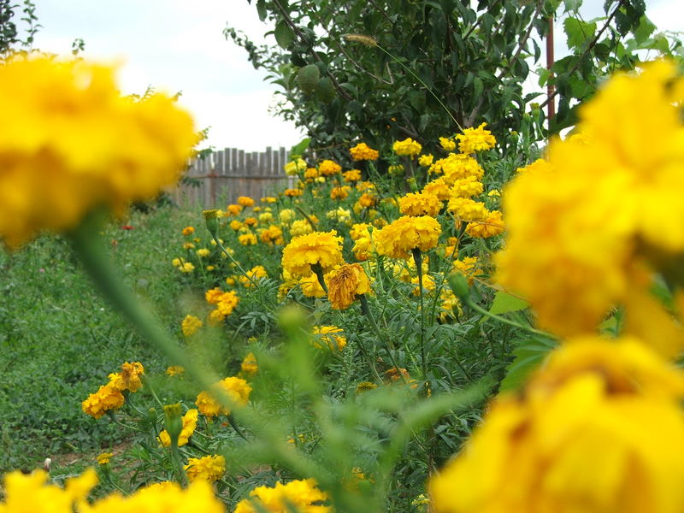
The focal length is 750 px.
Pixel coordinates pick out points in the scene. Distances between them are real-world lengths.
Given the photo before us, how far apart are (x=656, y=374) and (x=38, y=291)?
19.9 feet

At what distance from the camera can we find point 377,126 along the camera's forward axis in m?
4.36

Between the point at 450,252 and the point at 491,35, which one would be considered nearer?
the point at 450,252

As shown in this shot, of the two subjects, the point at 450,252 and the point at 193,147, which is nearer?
the point at 193,147

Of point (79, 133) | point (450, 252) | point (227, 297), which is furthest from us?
point (227, 297)

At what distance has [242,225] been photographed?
4.63m

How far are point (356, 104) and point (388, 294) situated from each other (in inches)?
91.1

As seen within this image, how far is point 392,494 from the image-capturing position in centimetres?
152

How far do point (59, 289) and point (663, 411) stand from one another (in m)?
6.07

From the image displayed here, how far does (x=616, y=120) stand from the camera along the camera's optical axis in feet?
1.11

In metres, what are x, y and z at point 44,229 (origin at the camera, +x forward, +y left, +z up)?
(0.36, 0.14, 0.01)

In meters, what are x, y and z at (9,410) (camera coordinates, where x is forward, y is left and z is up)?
(3.57, 1.58, -0.74)

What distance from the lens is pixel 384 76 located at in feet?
14.6

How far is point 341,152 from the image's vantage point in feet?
19.2

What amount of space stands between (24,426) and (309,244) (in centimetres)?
239

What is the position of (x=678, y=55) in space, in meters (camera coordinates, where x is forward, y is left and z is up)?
(3.30, -1.48, 0.89)

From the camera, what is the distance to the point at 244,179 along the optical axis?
13.1 meters

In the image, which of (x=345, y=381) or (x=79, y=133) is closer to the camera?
(x=79, y=133)

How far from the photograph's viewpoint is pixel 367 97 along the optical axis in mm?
4297

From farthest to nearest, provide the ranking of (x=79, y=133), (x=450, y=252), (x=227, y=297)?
1. (x=227, y=297)
2. (x=450, y=252)
3. (x=79, y=133)

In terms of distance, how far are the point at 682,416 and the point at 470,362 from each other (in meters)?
1.67

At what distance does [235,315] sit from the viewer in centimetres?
375

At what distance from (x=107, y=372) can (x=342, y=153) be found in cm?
265
